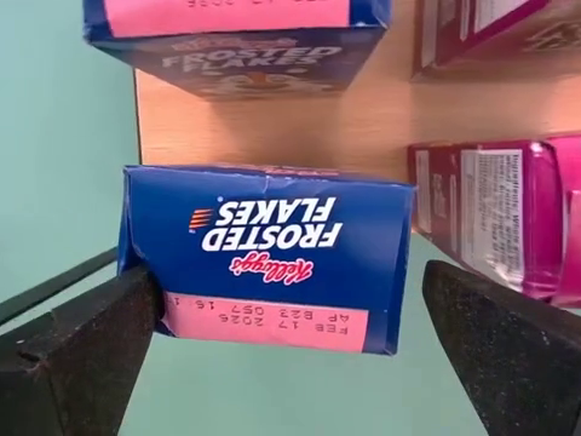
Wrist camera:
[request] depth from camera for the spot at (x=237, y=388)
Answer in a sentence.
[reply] The spot at (x=237, y=388) appears at a camera distance of 294mm.
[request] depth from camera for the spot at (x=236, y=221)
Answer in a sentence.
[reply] The spot at (x=236, y=221) appears at a camera distance of 95mm.
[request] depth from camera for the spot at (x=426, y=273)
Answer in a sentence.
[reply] The spot at (x=426, y=273) appears at a camera distance of 111mm.
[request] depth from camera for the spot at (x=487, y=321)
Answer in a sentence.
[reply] The spot at (x=487, y=321) appears at a camera distance of 85mm.
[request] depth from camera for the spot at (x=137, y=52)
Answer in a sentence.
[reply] The spot at (x=137, y=52) appears at a camera distance of 106mm.
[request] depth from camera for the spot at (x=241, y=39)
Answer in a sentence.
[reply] The spot at (x=241, y=39) appears at a camera distance of 99mm.
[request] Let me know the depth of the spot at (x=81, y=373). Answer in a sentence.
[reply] Measured from the camera, the spot at (x=81, y=373) is 67mm away.
